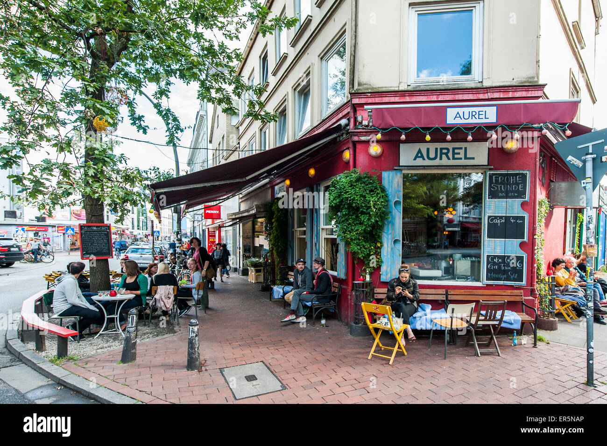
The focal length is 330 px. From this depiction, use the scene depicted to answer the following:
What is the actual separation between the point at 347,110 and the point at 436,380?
5.13 metres

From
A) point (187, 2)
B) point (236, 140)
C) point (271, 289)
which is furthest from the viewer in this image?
point (236, 140)

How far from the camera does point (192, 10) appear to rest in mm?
8023

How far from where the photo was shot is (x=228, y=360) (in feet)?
16.3

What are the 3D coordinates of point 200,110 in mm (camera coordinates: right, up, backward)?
(-11811, 12909, -38062)

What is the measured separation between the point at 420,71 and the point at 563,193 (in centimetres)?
473

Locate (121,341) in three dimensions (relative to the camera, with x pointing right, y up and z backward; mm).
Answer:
(-3270, -2124, -5965)

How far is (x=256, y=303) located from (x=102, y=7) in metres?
7.49

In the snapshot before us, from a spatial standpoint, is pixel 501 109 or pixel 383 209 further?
pixel 383 209

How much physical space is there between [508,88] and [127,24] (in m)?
7.58

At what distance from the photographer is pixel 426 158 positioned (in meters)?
6.22

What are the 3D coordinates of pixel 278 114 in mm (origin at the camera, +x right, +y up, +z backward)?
(-936, 4058, -12430)

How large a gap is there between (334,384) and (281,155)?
14.7ft

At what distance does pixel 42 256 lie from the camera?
26.0 meters

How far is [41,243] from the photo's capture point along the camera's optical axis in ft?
103

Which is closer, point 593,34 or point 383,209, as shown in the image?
point 383,209

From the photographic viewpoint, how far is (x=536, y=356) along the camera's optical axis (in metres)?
5.00

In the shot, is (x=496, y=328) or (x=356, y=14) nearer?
(x=496, y=328)

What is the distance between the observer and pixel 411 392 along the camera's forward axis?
12.9 feet

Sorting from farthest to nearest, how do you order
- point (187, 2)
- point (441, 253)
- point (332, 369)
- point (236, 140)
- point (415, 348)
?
1. point (236, 140)
2. point (187, 2)
3. point (441, 253)
4. point (415, 348)
5. point (332, 369)

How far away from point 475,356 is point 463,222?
2470 mm

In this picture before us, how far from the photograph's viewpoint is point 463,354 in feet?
16.9

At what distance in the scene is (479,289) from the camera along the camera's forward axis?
6070 millimetres
